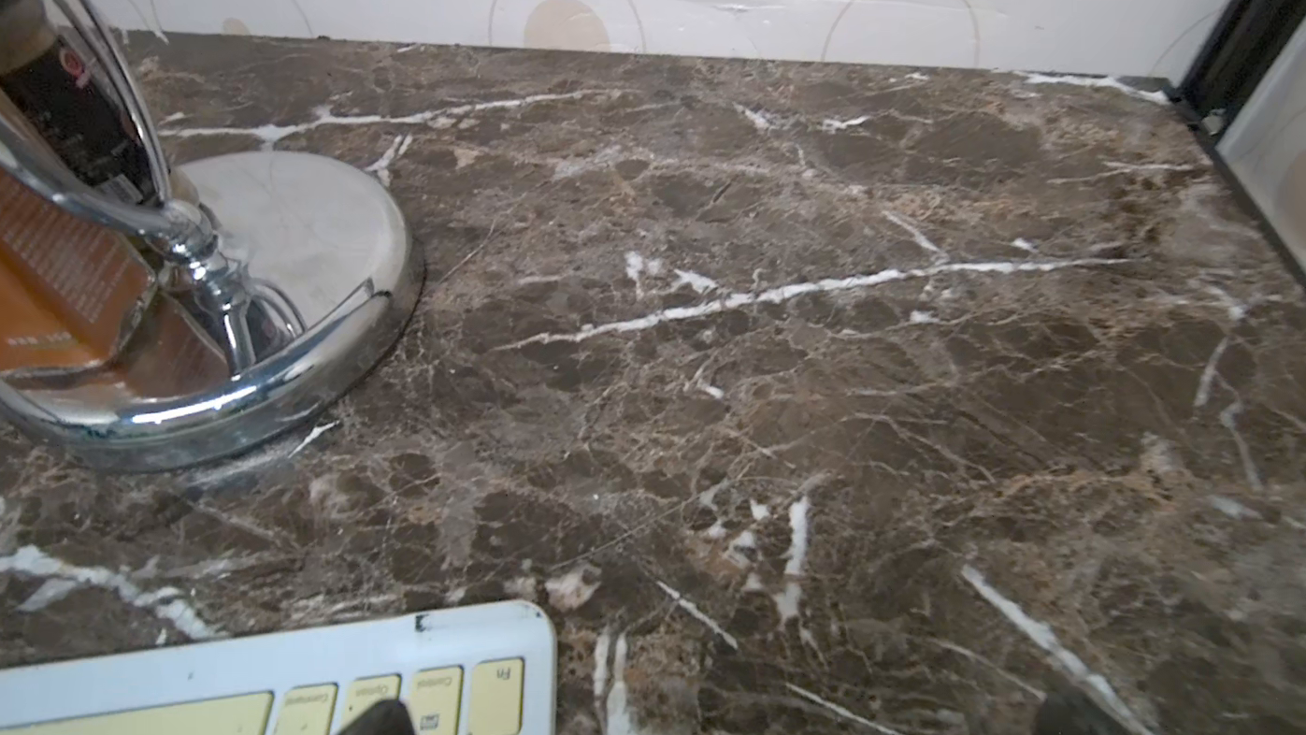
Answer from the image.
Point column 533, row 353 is 0 cm above the counter.
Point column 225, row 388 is 2 cm above the counter.
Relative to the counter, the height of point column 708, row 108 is 0 cm.
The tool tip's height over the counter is 8 cm.
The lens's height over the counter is 19 cm.
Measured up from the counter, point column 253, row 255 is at 2 cm.
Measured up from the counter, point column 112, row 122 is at 7 cm.
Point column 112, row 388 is 2 cm above the counter.
